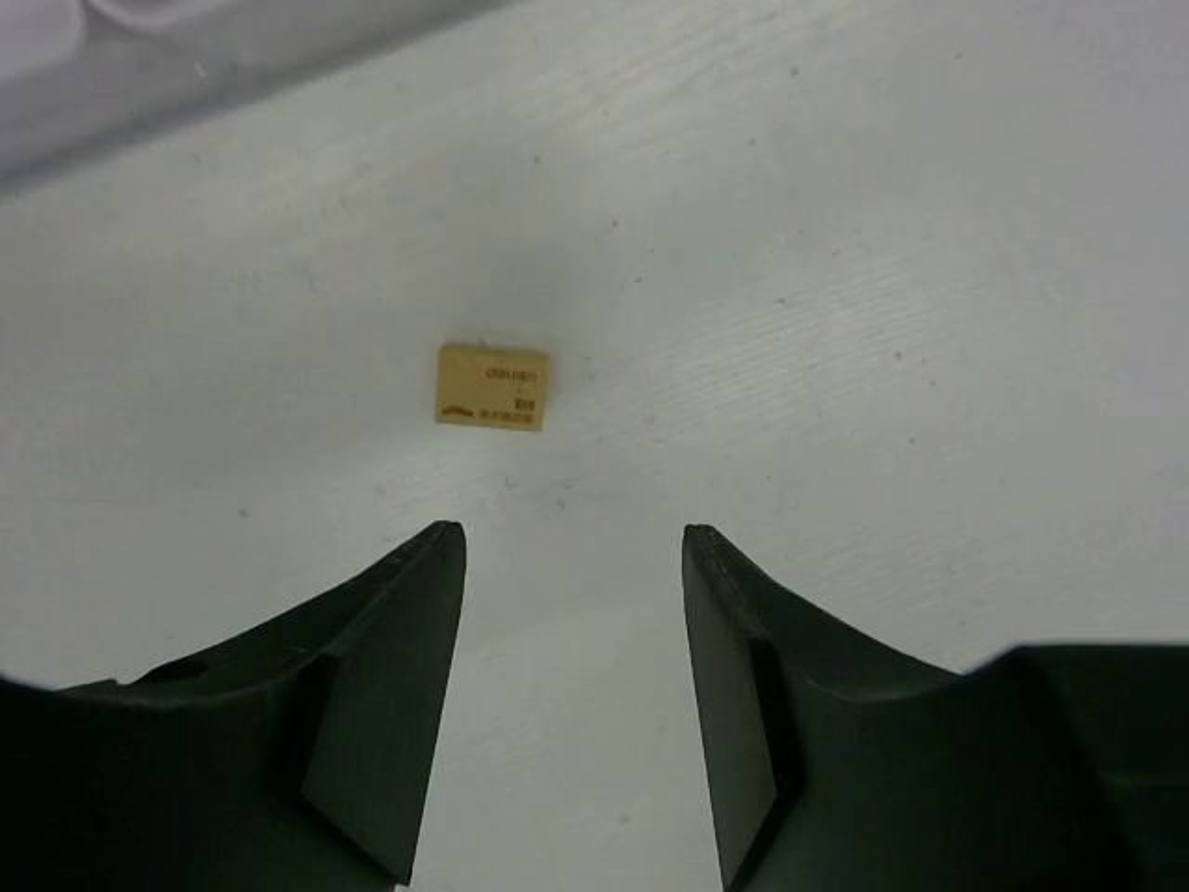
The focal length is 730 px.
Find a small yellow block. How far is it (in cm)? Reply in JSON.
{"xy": [489, 385], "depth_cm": 21.5}
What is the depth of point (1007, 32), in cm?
20.4
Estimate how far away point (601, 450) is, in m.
0.24
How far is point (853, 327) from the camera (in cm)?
23.1
